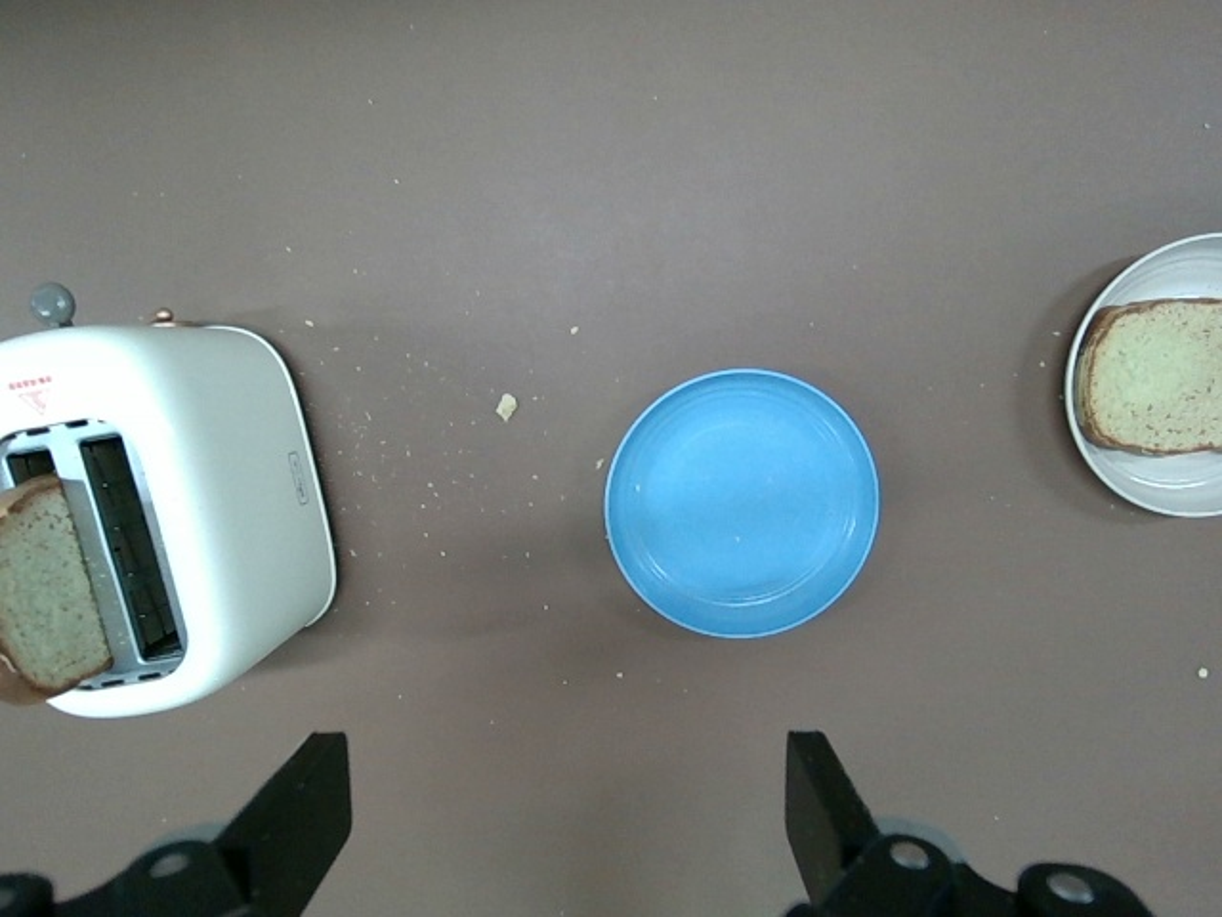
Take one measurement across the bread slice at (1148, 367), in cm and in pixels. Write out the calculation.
Real span ≈ 10.5 cm
Edges: (1148, 302), (1148, 453)
Apparent span = 453 - 302 = 151 px
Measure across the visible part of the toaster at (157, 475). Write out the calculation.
Real span ≈ 20.9 cm
Edges: (124, 326), (207, 691)
Apparent span = √((207 - 124)² + (691 - 326)²) = 374 px
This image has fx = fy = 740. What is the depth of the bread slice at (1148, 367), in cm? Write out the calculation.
Depth = focal length × real span / apparent span = 740 × 10.5 / 151 = 51.5 cm
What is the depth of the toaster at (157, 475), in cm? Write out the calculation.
Depth = focal length × real span / apparent span = 740 × 20.9 / 374 = 41.4 cm
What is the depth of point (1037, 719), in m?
0.58
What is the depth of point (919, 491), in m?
0.55
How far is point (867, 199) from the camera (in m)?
0.52
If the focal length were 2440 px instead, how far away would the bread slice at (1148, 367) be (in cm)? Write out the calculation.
Depth = focal length × real span / apparent span = 2440 × 10.5 / 151 = 169.7 cm
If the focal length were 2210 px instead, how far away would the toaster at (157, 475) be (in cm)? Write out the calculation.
Depth = focal length × real span / apparent span = 2210 × 20.9 / 374 = 123.5 cm
